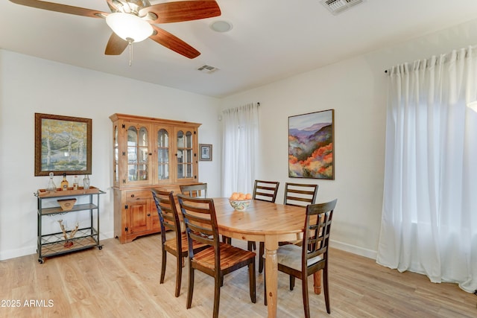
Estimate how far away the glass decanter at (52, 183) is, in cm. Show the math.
Edge pixels: (53, 172), (50, 191)
Real size: about 26.2 cm
Apparent size = sqrt((53 - 50)^2 + (191 - 172)^2) = 19 px
Focal length: about 230 px
Distance = focal length * real size / apparent size = 230 * 26.2 / 19 = 317.2 cm
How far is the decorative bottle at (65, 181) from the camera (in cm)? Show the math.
Edge pixels: (64, 173), (64, 190)
Real size: about 24.3 cm
Apparent size = 190 - 173 = 17 px
Distance = focal length * real size / apparent size = 230 * 24.3 / 17 = 328.8 cm
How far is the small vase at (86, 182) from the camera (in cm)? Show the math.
Edge pixels: (86, 174), (86, 189)
Real size: about 21.3 cm
Apparent size = 189 - 174 = 15 px
Distance = focal length * real size / apparent size = 230 * 21.3 / 15 = 326.6 cm
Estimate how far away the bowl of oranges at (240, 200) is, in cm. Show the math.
Edge pixels: (229, 199), (251, 199)
Real size: about 22.9 cm
Apparent size = 251 - 229 = 22 px
Distance = focal length * real size / apparent size = 230 * 22.9 / 22 = 239.4 cm
